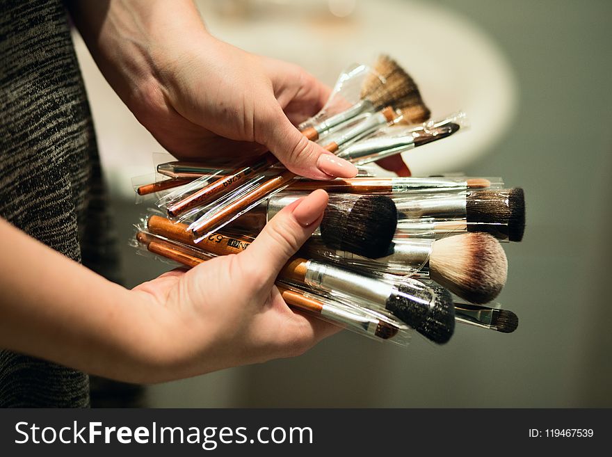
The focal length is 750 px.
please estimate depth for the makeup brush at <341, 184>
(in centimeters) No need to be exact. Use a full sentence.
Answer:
From the lens, the makeup brush at <341, 184> is about 39 cm away.
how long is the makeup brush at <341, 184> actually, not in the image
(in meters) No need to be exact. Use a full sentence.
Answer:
From one end to the other, the makeup brush at <341, 184> is roughly 0.18 m.
